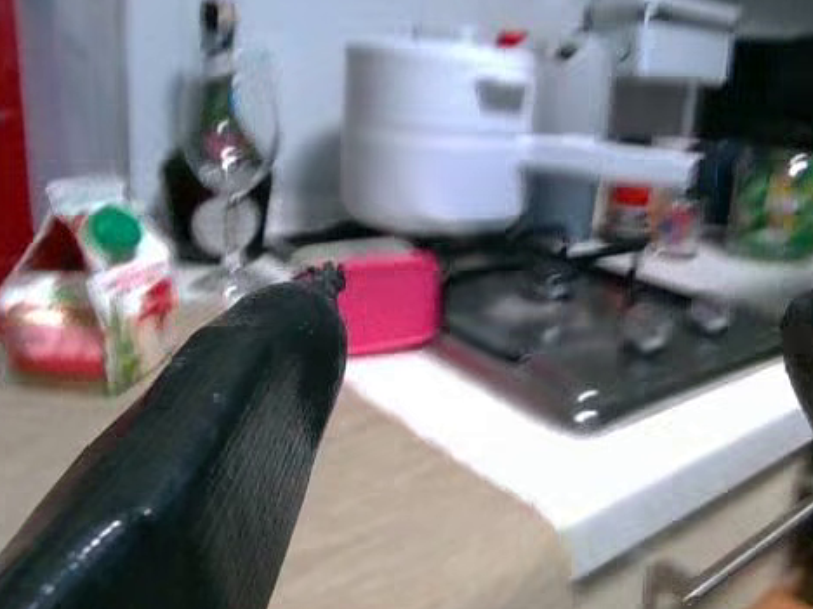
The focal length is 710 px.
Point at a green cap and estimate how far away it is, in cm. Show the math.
Pixel: (113, 229)
Endpoints: (100, 248), (133, 215)
Size in pixels = sqrt((133 - 100)^2 + (248 - 215)^2) = 47 px
Actual size: about 2.7 cm
Depth = focal length * actual size / size in pixels = 710 * 2.7 / 47 = 40.8 cm
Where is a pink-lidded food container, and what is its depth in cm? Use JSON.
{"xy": [391, 294], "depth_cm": 47.6}
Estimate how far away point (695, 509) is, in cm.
39.5
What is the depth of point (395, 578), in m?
0.27
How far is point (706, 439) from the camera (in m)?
0.41
